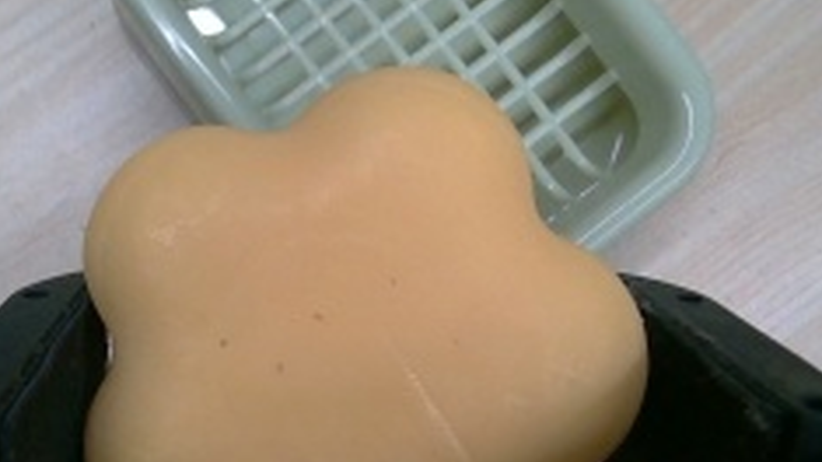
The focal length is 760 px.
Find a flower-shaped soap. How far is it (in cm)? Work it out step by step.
Position in the image: (379, 369)
Edges: (115, 359), (646, 350)
Apparent size = √((646 − 115)² + (359 − 350)²) = 531 px
True size ≈ 5.7 cm
Distance = focal length × true size / apparent size = 760 × 5.7 / 531 = 8.2 cm
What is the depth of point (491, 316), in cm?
7.8
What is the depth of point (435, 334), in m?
0.078
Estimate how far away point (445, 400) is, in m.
0.077
